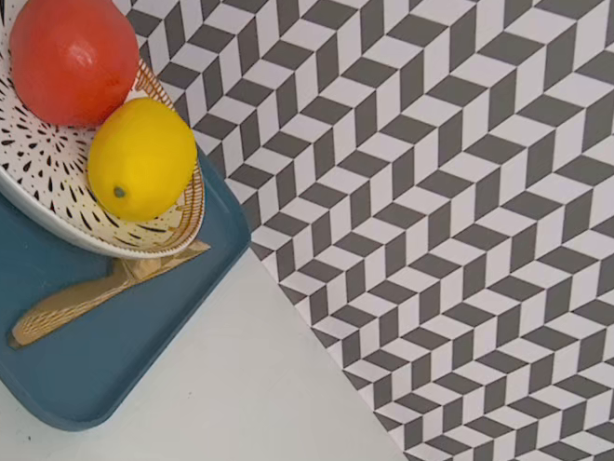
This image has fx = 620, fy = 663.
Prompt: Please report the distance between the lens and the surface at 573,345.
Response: 0.577 m.

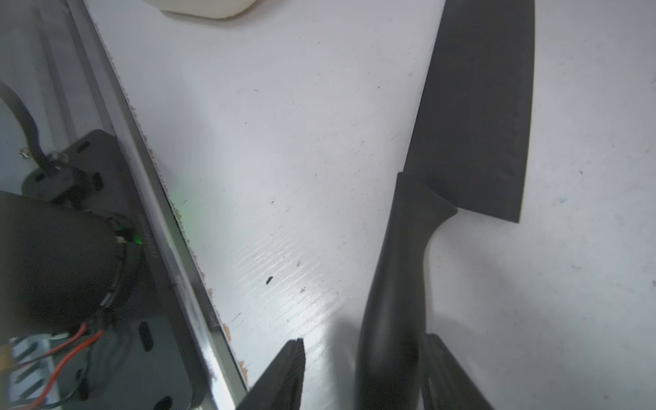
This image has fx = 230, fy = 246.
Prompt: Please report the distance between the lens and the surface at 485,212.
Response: 0.123 m.

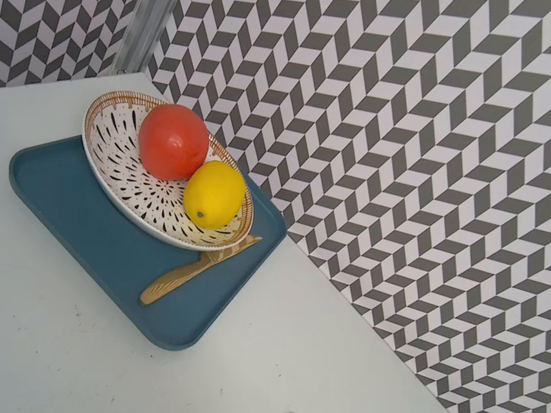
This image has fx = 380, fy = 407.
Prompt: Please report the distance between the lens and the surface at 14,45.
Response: 0.386 m.

